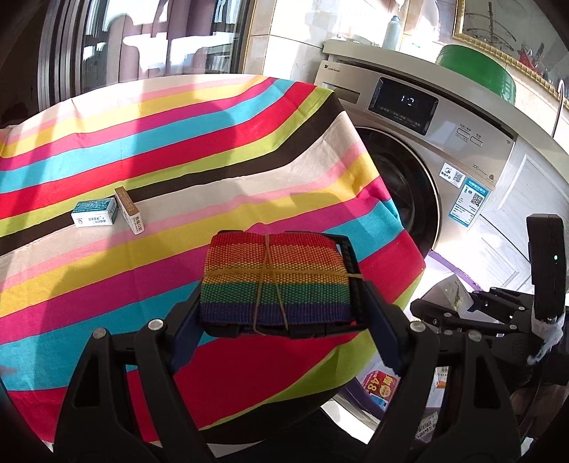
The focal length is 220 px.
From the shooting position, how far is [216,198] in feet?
0.99

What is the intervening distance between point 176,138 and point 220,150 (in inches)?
3.95

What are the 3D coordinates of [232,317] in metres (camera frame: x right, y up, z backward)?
(-0.024, -0.042, -0.088)

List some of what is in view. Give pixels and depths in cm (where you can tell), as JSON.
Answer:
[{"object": "white-teal box", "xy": [95, 212]}, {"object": "multicolour striped cloth", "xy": [106, 278], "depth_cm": 17.0}, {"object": "brown-topped box", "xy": [128, 210], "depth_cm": 20.9}]

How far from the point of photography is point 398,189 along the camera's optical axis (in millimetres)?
490

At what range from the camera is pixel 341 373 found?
164mm

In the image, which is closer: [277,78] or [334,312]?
[334,312]

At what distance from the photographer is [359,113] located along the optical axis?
19.53 inches

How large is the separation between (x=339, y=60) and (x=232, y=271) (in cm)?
70.0

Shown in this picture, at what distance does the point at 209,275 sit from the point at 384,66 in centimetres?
60.8

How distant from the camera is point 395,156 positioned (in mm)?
461

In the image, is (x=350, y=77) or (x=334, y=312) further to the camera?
(x=350, y=77)

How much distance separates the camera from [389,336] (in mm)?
71

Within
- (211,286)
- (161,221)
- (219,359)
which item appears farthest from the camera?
(161,221)

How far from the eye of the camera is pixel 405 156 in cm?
44.3

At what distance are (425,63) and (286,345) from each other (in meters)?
0.62

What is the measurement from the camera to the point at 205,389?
13.0 centimetres

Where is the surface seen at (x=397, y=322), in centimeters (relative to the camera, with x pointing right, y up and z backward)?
(4.5, -4.0, -7.4)
